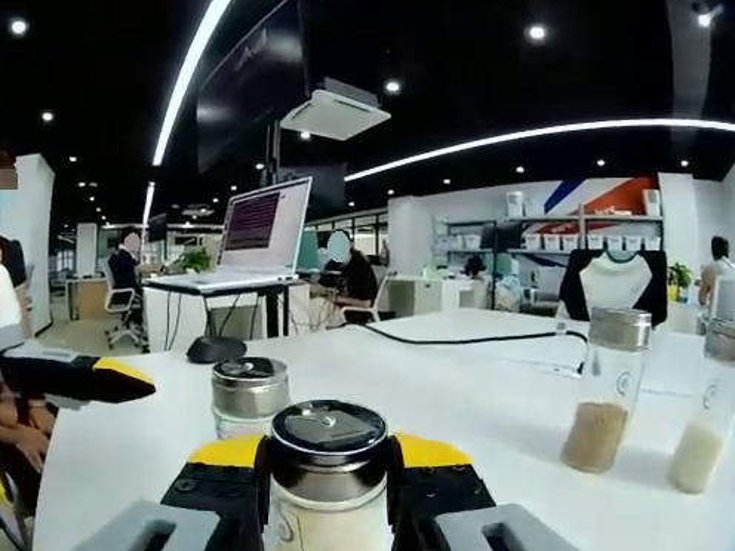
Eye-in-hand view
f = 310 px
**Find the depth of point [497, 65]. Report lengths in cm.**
about 246.1 cm

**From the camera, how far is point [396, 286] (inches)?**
about 159.0 in

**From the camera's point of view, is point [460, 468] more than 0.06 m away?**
yes

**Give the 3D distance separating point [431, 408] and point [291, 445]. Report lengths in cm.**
about 25.4 cm

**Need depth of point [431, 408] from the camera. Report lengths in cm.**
about 30.7 cm

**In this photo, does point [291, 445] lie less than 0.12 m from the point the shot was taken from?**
yes

